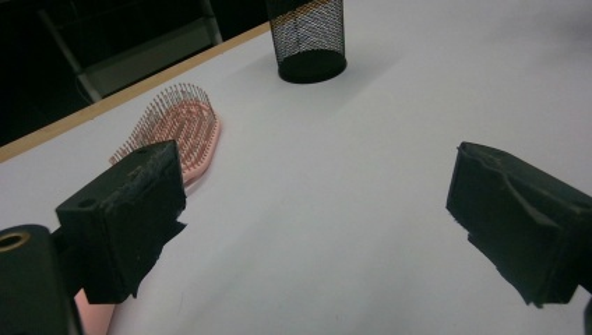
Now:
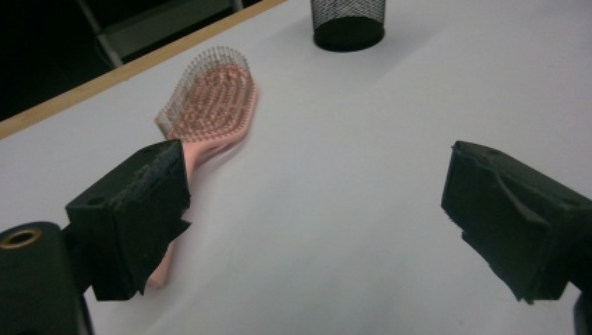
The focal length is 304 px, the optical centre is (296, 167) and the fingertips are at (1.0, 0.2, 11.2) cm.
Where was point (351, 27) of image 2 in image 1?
[314, 59]
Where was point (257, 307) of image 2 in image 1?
out of view
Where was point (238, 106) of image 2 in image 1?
[199, 141]
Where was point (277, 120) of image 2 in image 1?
[239, 153]
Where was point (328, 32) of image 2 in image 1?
[292, 65]
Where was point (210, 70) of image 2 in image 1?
[172, 107]
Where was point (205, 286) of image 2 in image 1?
out of view
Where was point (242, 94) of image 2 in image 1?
[204, 128]
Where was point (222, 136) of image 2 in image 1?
[184, 171]
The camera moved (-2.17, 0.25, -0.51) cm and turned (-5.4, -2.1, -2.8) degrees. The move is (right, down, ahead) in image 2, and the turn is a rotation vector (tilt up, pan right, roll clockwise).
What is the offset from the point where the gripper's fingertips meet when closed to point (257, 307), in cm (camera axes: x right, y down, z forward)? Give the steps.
In image 1: out of view, so can't triangulate
Depth by eye ≈ 15.7 cm
Right of the camera = (x - centre x) * depth / focal length = (257 - 296) * 15.7 / 304 = -2.0 cm
Down from the camera = (y - centre y) * depth / focal length = (307 - 167) * 15.7 / 304 = 7.2 cm
Offset = (right, down, depth) - fingertips = (-2.0, 7.2, 15.7) - (1.0, 0.2, 11.2) = (-3.0, 7.0, 4.5) cm
Between the fingers? no
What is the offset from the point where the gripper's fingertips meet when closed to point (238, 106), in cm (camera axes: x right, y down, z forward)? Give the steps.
In image 1: (199, 141)
Lens distortion: small
Corrected for the turn = (199, 141) rotated by (5.4, 2.1, 2.8) degrees = (212, 108)
Disparity in x = 212 - 238 = -26 px
Pixels from centre = 212 - 296 = -84 px
Depth = (focal length * move right - pixels from centre * move ahead) / disparity = (304 * (-2.17) - (-84) * (-0.51)) / (-26) = (-659.68 - 42.84) / (-26) = -702.52 / (-26) = 27.0 cm
Right of the camera = (x - centre x) * depth / focal length = (238 - 296) * 27.0 / 304 = -5.2 cm
Down from the camera = (y - centre y) * depth / focal length = (106 - 167) * 27.0 / 304 = -5.4 cm
Offset = (right, down, depth) - fingertips = (-5.2, -5.4, 27.0) - (1.0, 0.2, 11.2) = (-6.2, -5.6, 15.8) cm
Between the fingers? no
